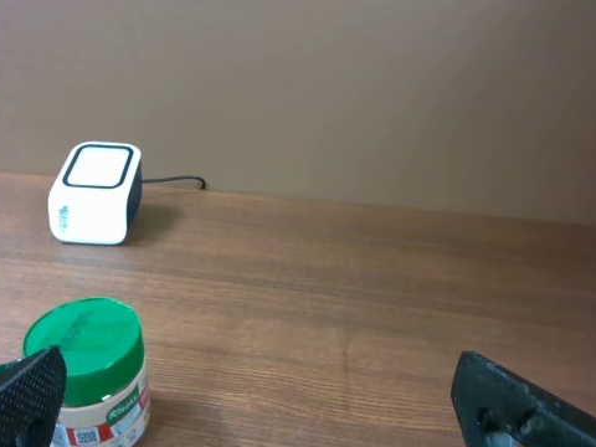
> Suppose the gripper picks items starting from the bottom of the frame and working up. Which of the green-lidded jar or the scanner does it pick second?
the scanner
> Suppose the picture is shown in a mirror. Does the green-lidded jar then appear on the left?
no
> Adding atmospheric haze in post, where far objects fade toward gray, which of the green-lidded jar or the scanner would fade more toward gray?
the scanner
